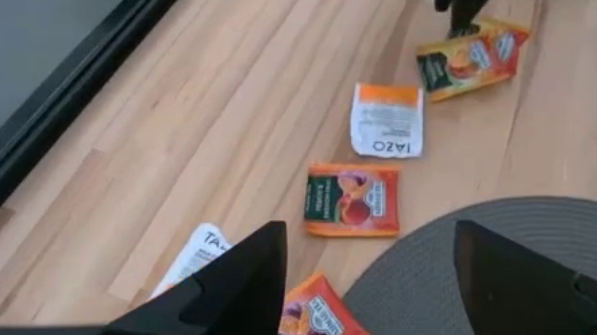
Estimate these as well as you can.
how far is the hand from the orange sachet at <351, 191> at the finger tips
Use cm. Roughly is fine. 25
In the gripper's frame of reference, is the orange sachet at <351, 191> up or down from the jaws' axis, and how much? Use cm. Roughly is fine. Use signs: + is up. -9
